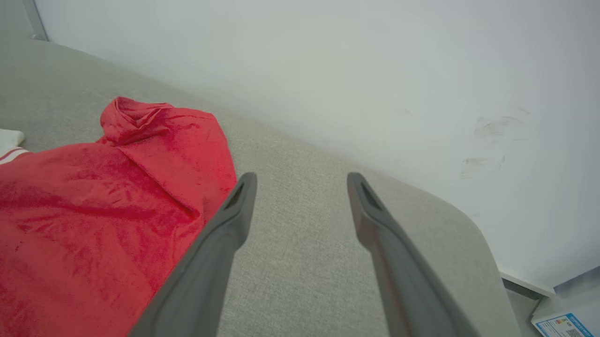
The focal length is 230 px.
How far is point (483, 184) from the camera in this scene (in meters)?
0.562

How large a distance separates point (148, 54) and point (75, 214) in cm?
62.4

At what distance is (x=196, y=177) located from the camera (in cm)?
27.9

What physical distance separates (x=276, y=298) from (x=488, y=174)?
23.31 inches

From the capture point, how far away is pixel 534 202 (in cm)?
54.5

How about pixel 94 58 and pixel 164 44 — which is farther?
pixel 164 44

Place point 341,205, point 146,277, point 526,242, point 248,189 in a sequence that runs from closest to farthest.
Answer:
point 248,189 → point 146,277 → point 341,205 → point 526,242

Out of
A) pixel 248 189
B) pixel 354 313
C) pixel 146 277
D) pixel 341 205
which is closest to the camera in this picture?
pixel 248 189

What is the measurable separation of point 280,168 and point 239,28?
39.5 cm

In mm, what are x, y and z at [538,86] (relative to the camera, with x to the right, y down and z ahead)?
(463, -154, 416)

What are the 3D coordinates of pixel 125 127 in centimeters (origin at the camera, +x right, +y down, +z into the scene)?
(-20.5, -4.6, 26.5)

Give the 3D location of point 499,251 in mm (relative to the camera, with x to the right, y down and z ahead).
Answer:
(605, 256, 661)

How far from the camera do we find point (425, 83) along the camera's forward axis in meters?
0.480

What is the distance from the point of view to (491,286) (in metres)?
0.307

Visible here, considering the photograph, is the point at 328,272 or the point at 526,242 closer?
the point at 328,272

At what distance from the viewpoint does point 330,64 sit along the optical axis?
521 mm

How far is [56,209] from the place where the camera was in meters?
0.212

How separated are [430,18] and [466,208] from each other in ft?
1.615

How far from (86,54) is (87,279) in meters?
0.560

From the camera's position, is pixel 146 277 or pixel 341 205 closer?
pixel 146 277

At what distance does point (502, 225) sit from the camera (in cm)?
61.0

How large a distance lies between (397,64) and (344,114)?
160mm

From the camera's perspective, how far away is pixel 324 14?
0.468m
